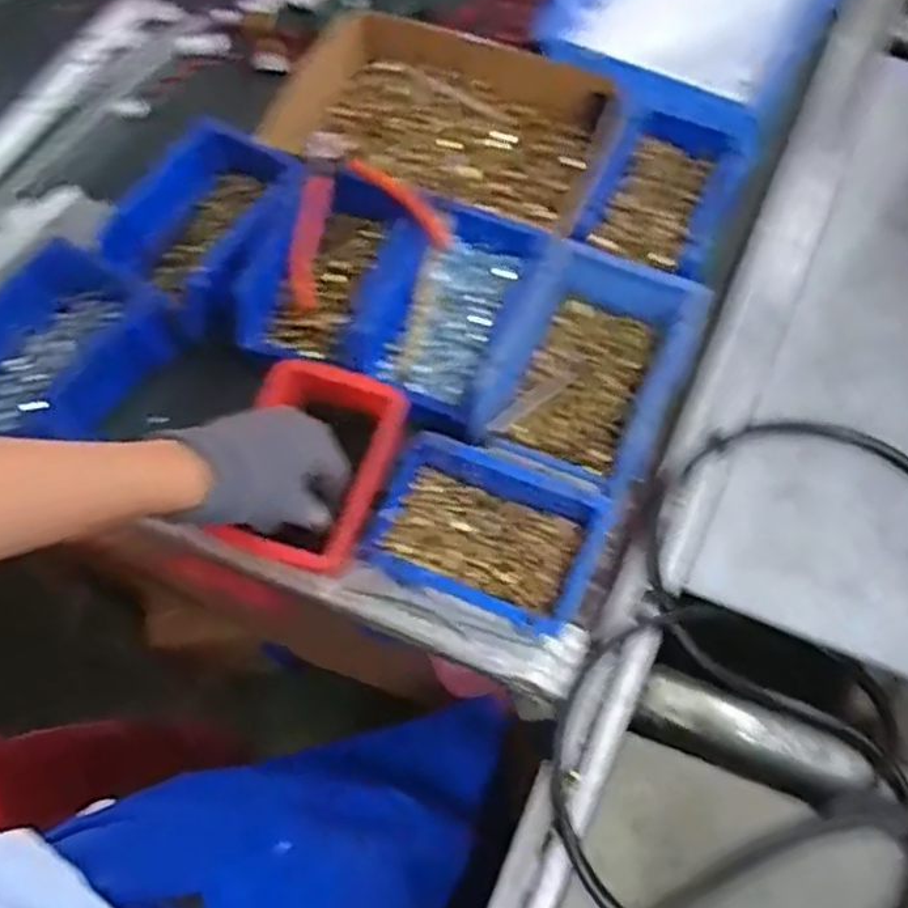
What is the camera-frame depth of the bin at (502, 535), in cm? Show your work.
Edge pixels: (385, 492), (595, 573)
Real size across the line of sight ≈ 16.0 cm
Apparent size = √((595 - 385)² + (573 - 492)²) = 225 px
Focal length ≈ 830 px
Depth = focal length · real size / apparent size = 830 · 16.0 / 225 = 59.0 cm
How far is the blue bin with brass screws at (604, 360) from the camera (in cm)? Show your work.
Edge pixels: (630, 262), (546, 467)
Real size across the line of sight ≈ 17.3 cm
Apparent size = √((630 - 546)² + (467 - 262)²) = 222 px
Depth = focal length · real size / apparent size = 830 · 17.3 / 222 = 64.7 cm
